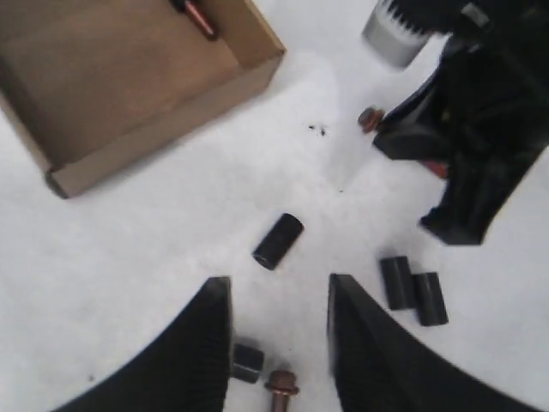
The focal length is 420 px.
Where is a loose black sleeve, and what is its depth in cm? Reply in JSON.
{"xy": [277, 241], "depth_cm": 26.6}
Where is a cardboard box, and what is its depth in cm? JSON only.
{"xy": [171, 120], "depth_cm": 24.2}
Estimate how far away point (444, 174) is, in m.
0.321
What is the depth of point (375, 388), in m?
0.071
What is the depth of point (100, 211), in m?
0.255
